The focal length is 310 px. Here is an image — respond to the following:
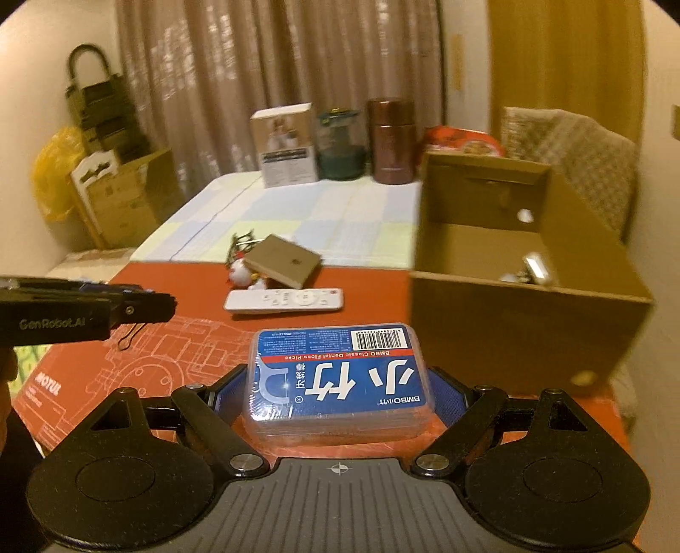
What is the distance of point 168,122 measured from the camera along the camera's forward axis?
152.0cm

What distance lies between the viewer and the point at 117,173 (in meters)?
1.04

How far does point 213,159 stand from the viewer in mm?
1665

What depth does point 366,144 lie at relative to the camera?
0.69m

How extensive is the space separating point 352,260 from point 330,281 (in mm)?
55

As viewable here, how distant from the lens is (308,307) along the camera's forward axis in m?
0.38

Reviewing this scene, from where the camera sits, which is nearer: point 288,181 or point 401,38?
point 288,181

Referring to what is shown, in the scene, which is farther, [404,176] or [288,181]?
[288,181]

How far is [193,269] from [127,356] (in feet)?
0.64

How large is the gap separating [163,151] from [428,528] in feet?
5.03

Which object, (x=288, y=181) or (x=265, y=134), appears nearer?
(x=265, y=134)

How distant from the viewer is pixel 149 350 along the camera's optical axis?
36.2cm

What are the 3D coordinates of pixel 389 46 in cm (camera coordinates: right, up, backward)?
(23.4, 113.8, -111.7)

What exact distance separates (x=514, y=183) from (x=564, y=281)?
17.8 centimetres

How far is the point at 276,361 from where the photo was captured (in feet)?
0.41

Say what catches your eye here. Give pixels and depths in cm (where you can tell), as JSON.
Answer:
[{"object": "clear floss pick box", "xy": [338, 379]}, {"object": "white remote control", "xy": [284, 300], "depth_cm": 39.1}]

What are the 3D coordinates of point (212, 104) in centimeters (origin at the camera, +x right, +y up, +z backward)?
(-69.8, 106.1, -145.0)

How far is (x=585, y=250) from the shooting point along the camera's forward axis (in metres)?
0.30
